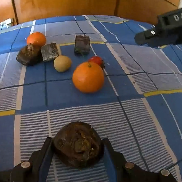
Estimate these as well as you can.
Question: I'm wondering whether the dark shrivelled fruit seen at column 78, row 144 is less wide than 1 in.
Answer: No

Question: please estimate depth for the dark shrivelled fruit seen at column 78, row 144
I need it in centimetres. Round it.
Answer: Around 10 cm.

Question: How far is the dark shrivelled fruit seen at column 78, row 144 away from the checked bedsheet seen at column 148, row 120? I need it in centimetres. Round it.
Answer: Estimated: 10 cm.

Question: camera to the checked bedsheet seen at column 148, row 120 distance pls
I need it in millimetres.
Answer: Close to 144 mm.

